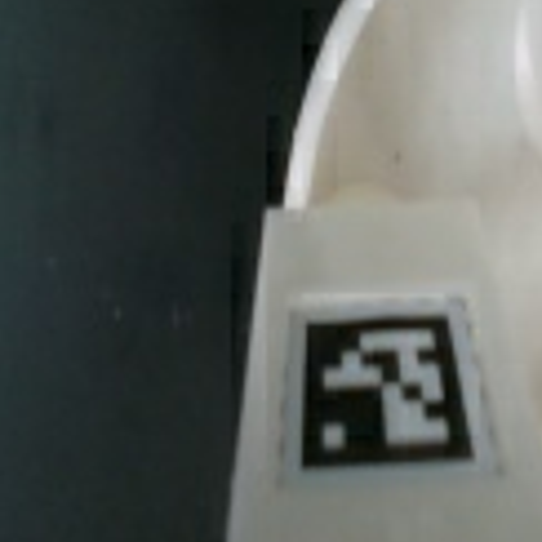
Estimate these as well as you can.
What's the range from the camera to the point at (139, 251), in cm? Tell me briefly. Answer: Relative to the camera, the point at (139, 251) sits at a depth of 16.1 cm.
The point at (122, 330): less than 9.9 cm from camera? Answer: no
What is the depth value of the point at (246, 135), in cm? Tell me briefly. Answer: The point at (246, 135) appears at a camera distance of 15.7 cm.
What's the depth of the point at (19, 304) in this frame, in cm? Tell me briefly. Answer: From where the picture was taken, the point at (19, 304) is about 16.4 cm away.
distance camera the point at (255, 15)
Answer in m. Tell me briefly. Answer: The point at (255, 15) lies at roughly 0.154 m from the camera.
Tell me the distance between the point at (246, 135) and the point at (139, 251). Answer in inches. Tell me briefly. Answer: Measured point to point, the point at (246, 135) and the point at (139, 251) are 1.1 in apart.
